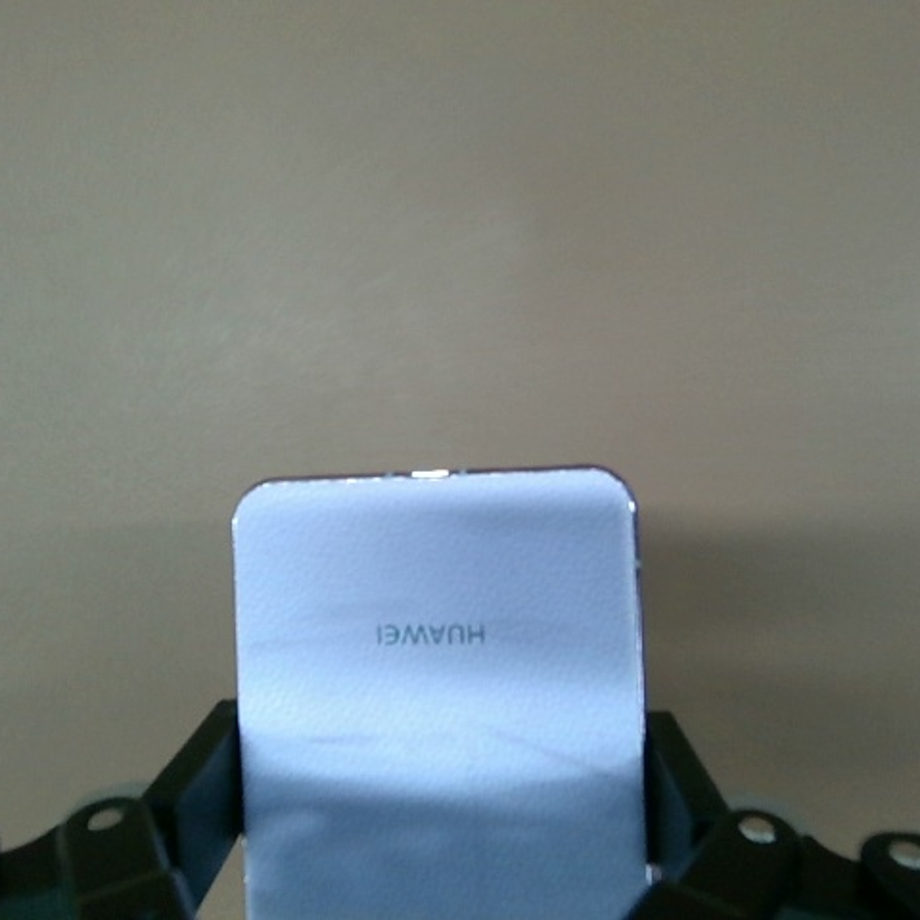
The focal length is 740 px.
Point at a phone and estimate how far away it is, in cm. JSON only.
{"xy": [441, 631], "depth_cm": 14.0}
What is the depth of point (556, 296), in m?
0.248
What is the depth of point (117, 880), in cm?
9.7
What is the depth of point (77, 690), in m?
0.244
